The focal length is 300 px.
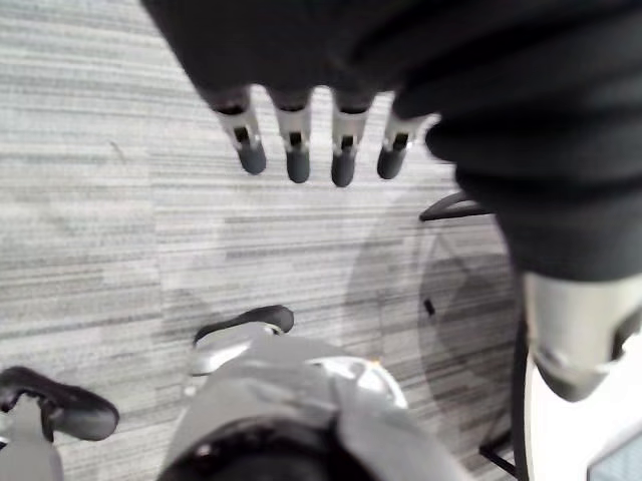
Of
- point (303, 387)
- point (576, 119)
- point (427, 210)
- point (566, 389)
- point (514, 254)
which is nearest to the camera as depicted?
point (576, 119)

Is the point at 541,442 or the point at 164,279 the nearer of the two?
the point at 541,442

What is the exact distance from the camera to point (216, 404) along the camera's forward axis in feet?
0.68

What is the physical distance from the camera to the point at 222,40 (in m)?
0.07

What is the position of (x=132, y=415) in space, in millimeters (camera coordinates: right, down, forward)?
(-345, 291, 534)

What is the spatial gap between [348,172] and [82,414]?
577mm

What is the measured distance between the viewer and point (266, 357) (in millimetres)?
270

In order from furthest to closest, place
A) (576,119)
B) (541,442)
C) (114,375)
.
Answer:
(114,375) → (541,442) → (576,119)

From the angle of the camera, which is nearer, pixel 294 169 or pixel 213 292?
pixel 294 169

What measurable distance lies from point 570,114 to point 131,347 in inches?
25.54

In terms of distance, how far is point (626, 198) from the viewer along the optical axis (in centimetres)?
7.4

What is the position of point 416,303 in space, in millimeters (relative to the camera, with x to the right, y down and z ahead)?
(222, 136, 772)

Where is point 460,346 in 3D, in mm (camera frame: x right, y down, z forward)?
(355, 260, 821)

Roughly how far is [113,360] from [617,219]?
661 millimetres

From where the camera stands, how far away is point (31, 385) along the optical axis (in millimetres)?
460

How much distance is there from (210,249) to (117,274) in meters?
0.15

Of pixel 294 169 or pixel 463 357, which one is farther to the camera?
pixel 463 357

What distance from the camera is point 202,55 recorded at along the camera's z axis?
0.241ft

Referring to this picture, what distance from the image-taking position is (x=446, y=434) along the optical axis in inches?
31.01

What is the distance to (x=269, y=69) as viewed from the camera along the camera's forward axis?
7.6 centimetres

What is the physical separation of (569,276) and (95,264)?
634mm

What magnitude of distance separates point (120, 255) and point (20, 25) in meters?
0.41

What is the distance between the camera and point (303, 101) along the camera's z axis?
11.5 cm
